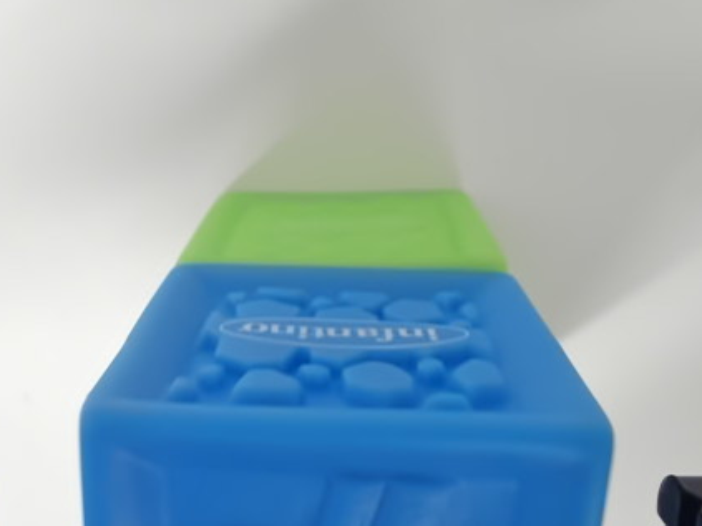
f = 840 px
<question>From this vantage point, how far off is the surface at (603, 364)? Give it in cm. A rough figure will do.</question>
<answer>The camera is 20 cm from the surface at (603, 364).</answer>
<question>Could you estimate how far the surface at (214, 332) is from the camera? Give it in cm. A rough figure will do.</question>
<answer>11 cm or so.</answer>
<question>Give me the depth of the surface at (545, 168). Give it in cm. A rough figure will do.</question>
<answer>Somewhere near 18 cm.</answer>
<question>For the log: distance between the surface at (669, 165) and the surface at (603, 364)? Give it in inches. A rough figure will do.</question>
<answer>They're about 2 in apart.</answer>
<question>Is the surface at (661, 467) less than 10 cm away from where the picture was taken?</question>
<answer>no</answer>
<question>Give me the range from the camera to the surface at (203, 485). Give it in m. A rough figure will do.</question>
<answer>It's about 0.09 m away.</answer>
